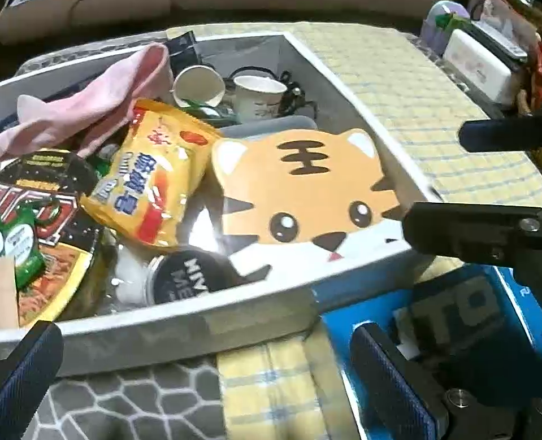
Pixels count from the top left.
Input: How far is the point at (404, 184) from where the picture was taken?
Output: Relative to the camera, the point at (404, 184) sits at a depth of 24.1 centimeters.
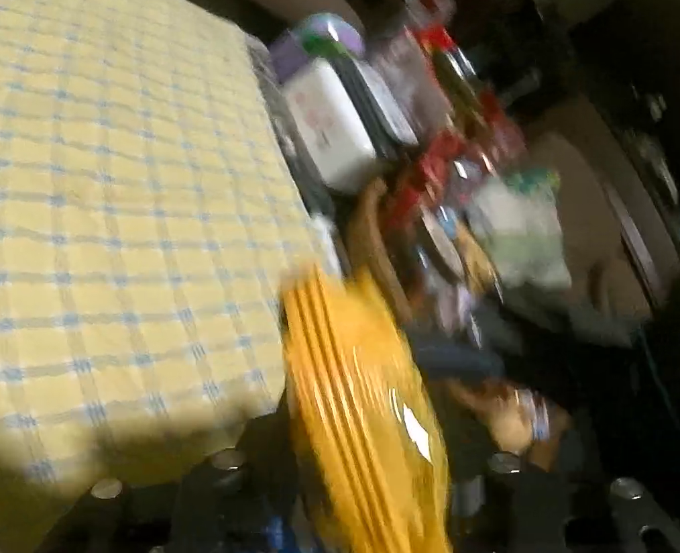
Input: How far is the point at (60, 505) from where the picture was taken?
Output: Relative to the camera, the point at (60, 505) sits at a depth of 10.9 centimeters.
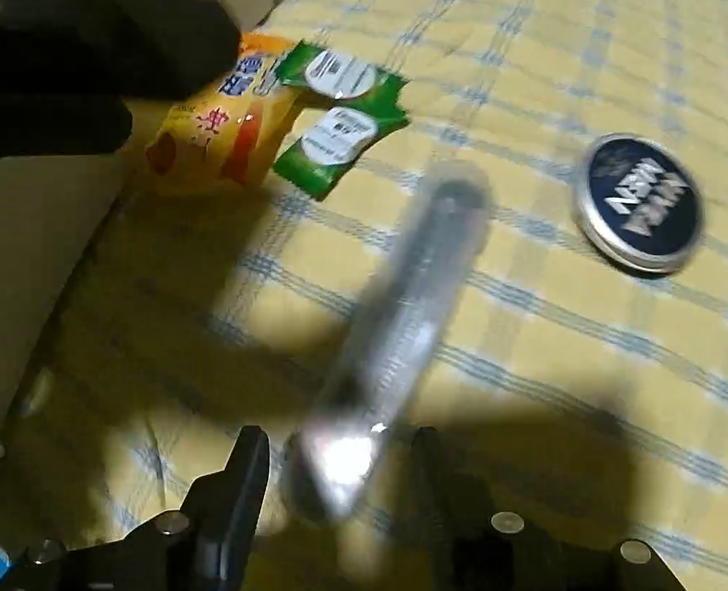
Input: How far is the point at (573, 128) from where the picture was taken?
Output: Relative to the camera, the point at (573, 128) sits at a depth of 17.6 centimeters.
